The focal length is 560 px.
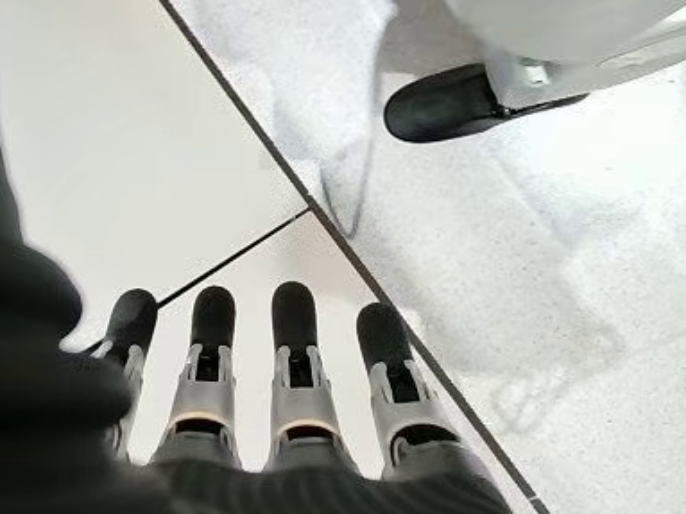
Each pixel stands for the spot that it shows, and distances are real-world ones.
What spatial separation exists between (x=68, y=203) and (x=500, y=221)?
44.0 cm

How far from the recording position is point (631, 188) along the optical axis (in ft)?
1.858

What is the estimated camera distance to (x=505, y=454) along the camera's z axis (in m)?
0.649

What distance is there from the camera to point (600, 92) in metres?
0.549

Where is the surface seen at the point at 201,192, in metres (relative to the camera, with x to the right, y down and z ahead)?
(-0.098, -0.044, 0.378)

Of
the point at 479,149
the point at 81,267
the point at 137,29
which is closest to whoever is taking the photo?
the point at 81,267

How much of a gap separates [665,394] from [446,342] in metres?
0.187

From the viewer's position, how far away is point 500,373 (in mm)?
632

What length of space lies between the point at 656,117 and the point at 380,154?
230 mm

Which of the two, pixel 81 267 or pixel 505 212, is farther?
pixel 505 212

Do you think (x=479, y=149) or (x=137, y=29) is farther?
(x=479, y=149)

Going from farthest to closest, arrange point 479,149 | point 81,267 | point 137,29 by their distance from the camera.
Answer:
point 479,149
point 137,29
point 81,267

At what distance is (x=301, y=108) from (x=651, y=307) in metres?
0.370

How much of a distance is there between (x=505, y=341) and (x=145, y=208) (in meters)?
0.427

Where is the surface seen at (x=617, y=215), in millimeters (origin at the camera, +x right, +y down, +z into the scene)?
(240, -41, 575)

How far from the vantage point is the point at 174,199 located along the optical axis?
342 millimetres

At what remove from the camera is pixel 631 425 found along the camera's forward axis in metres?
0.626

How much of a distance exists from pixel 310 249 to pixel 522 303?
0.238 metres

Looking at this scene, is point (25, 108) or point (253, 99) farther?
point (253, 99)

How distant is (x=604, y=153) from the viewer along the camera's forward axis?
1.844 feet

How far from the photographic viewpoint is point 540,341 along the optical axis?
61.7 centimetres

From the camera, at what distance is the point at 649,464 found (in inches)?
24.91

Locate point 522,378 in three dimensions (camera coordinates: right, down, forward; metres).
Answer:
(0.170, 0.117, 0.630)
